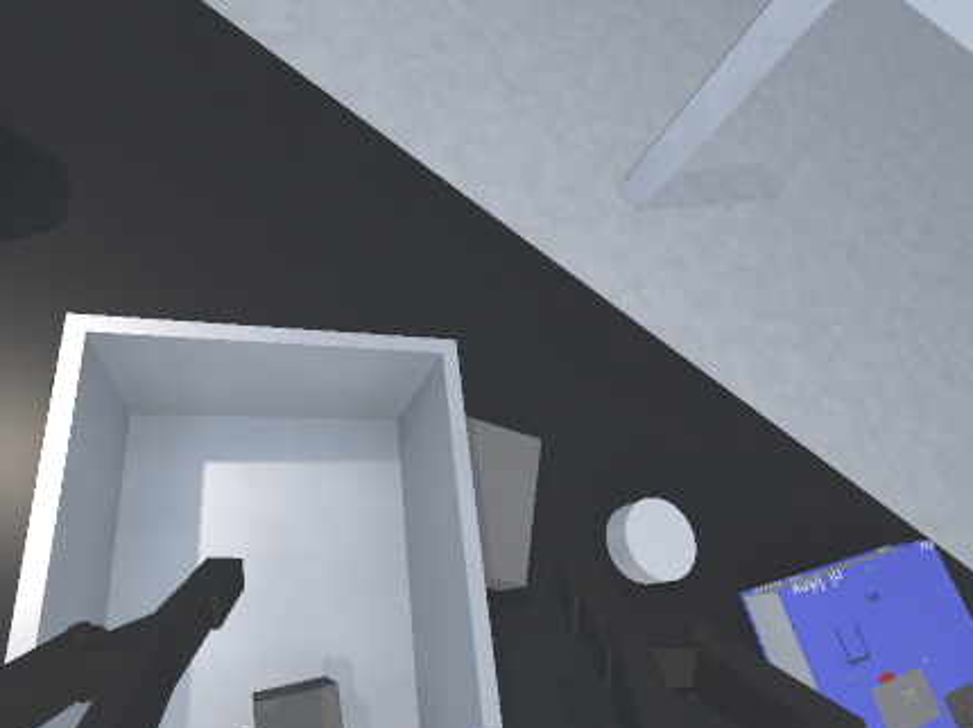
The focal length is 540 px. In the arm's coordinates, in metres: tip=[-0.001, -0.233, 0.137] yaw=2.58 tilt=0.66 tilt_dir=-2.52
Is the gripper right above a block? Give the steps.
Block: pixel (299, 713)
Spot straight below the gripper: (341, 596)
Offset right in the image: about -0.018 m
Offset up in the image: about -0.041 m
Image right, in the arm's axes = (cos(yaw), sin(yaw)) = (cos(2.58), sin(2.58)) = (-0.846, 0.533)
Image up, in the arm's axes = (-sin(yaw), cos(yaw)) = (-0.533, -0.846)
Move = offset right * image right + offset up * image up = -0.018 * (-0.846, 0.533) + (-0.041) * (-0.533, -0.846) = (0.037, 0.025) m
Target = tip + move = (-0.001, -0.233) + (0.037, 0.025) = (0.036, -0.208) m
Distance to move = sqrt(0.037^2 + 0.025^2) = 0.045 m
Lined up (within 0.02 m)? 0.045 >= 0.02, so no
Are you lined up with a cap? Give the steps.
Cap: pixel (650, 541)
Spot straight below the gripper: (341, 596)
Offset right in the image: about 0.160 m
Offset up in the image: about 0.029 m
Image right, in the arm's axes = (cos(yaw), sin(yaw)) = (cos(2.58), sin(2.58)) = (-0.846, 0.533)
Image up, in the arm's axes = (-sin(yaw), cos(yaw)) = (-0.533, -0.846)
Move = offset right * image right + offset up * image up = 0.160 * (-0.846, 0.533) + 0.029 * (-0.533, -0.846) = (-0.151, 0.061) m
Target = tip + move = (-0.001, -0.233) + (-0.151, 0.061) = (-0.152, -0.172) m
Distance to move = sqrt((-0.151)^2 + 0.061^2) = 0.163 m
Lined up (within 0.02 m)? 0.163 >= 0.02, so no
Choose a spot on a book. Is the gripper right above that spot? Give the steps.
Book: pixel (906, 683)
Spot straight below the gripper: (341, 596)
Offset right in the image: about 0.302 m
Offset up in the image: about -0.042 m
Image right, in the arm's axes = (cos(yaw), sin(yaw)) = (cos(2.58), sin(2.58)) = (-0.846, 0.533)
Image up, in the arm's axes = (-sin(yaw), cos(yaw)) = (-0.533, -0.846)
Move = offset right * image right + offset up * image up = 0.302 * (-0.846, 0.533) + (-0.042) * (-0.533, -0.846) = (-0.233, 0.196) m
Target = tip + move = (-0.001, -0.233) + (-0.233, 0.196) = (-0.234, -0.037) m
Distance to move = sqrt((-0.233)^2 + 0.196^2) = 0.304 m
Lined up (within 0.02 m)? 0.304 >= 0.02, so no
